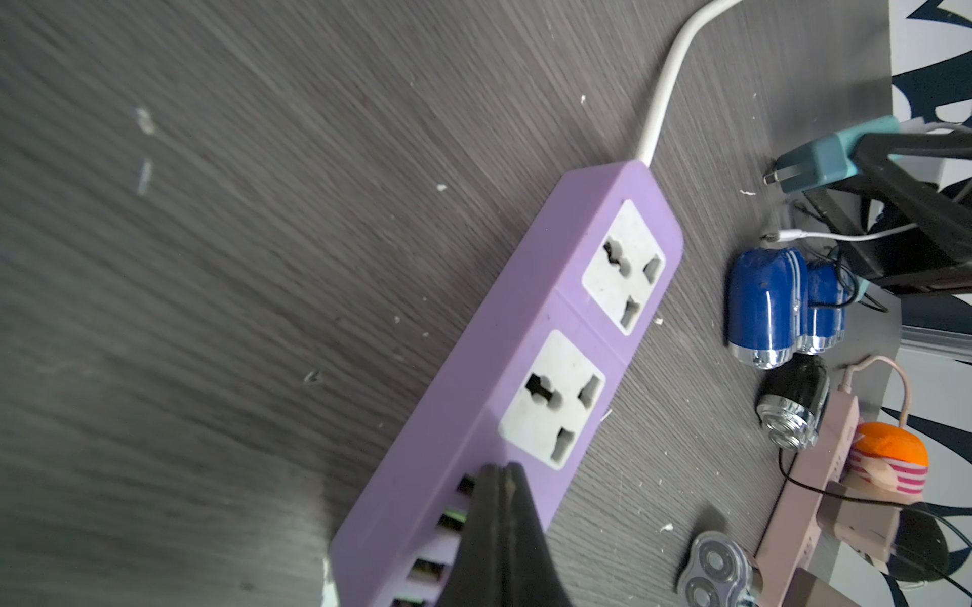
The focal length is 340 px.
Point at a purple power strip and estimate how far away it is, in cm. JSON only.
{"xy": [538, 300], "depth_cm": 9.7}
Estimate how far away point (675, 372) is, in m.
0.200
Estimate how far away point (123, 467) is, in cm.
7.5
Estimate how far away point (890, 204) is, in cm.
22.2
